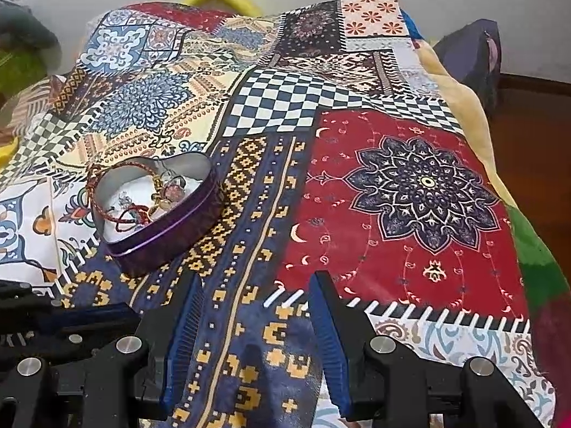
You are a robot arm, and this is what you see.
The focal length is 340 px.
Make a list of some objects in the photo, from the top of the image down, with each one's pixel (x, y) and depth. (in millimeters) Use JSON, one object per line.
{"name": "dark purple backpack", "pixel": [471, 54], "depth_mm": 1004}
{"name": "yellow cloth", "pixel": [464, 103], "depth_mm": 387}
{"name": "red beaded bracelet", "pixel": [95, 172], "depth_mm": 298}
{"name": "purple heart-shaped tin", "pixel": [170, 234], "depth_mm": 214}

